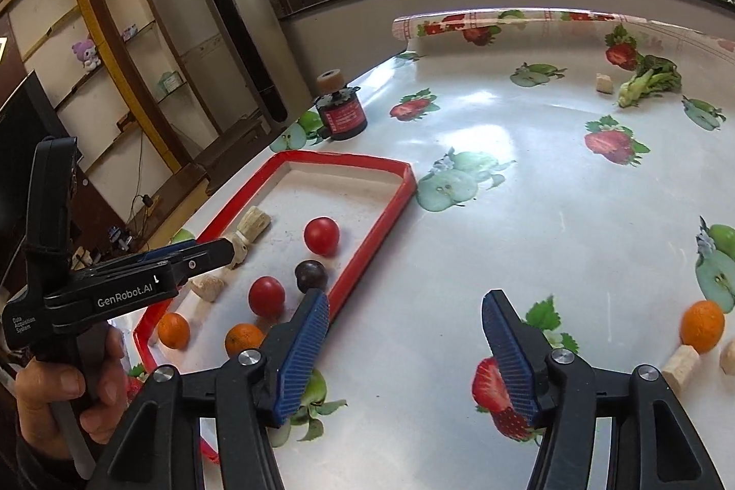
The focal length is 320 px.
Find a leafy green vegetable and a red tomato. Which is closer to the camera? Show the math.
Leafy green vegetable: at (655, 75), depth ≈ 30.6 cm
Red tomato: at (319, 232), depth ≈ 26.1 cm
Compare the depths: 26.1 < 30.6
Answer: red tomato
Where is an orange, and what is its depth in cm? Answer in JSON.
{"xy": [172, 329], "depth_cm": 22.5}
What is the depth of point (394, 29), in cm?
50.7
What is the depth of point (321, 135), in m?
0.413
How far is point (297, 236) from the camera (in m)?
0.303
